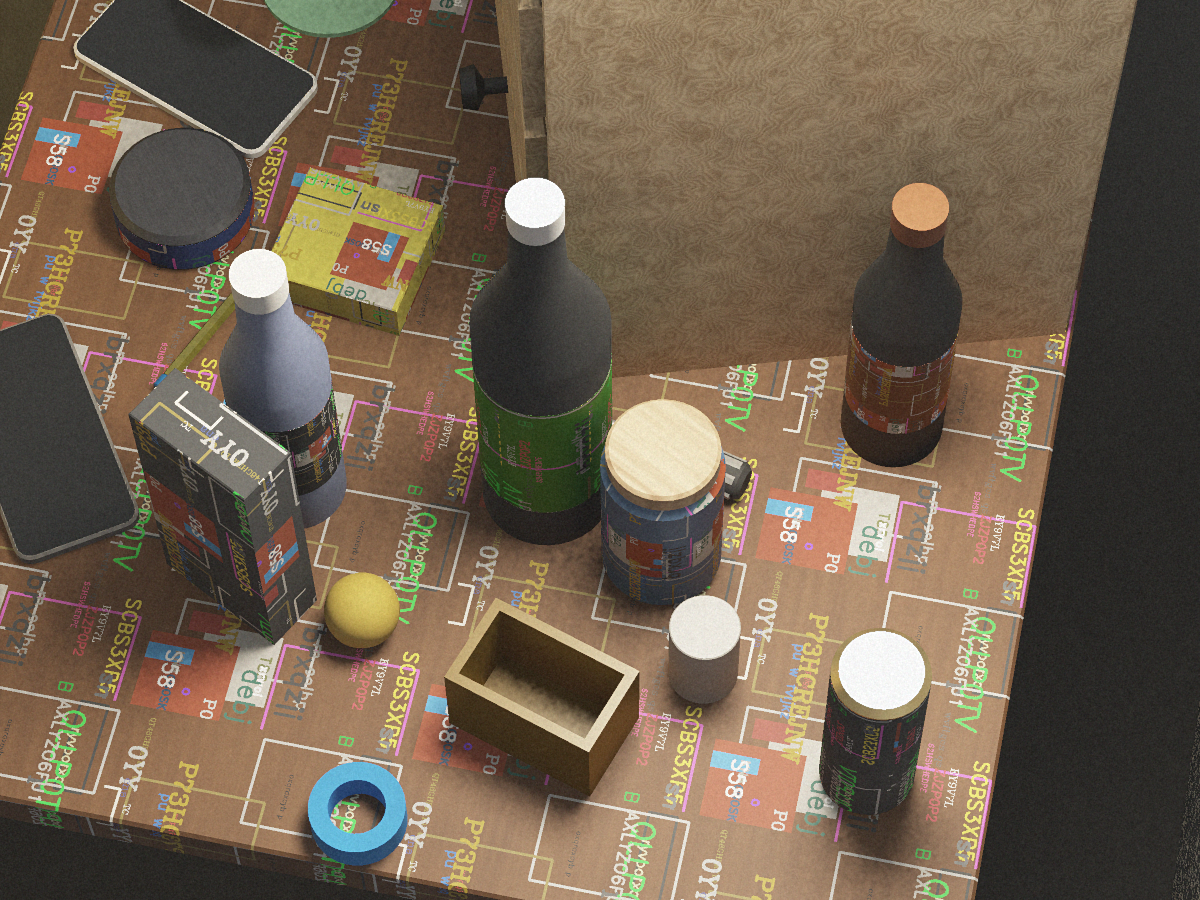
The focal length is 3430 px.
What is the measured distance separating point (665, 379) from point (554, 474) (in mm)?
152

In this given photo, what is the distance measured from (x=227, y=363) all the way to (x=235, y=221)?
21.1 cm

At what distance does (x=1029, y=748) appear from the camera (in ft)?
9.326

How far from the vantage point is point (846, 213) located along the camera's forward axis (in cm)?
190.0

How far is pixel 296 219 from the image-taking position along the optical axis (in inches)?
80.75

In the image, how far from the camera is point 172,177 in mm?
2059

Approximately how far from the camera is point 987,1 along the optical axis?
174.1 cm

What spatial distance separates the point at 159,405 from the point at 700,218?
315mm

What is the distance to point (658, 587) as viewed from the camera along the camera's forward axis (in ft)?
6.333

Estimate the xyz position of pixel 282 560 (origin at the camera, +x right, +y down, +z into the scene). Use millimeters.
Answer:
(-174, 61, 1883)

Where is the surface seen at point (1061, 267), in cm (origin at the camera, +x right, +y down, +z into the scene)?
(26.6, -10.5, 197.5)

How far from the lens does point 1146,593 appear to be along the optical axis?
9.553ft

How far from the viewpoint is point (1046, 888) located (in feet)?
9.127

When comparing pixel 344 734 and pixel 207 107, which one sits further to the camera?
pixel 207 107

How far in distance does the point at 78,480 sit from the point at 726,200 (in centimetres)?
41.8

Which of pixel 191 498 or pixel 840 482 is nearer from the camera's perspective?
pixel 191 498
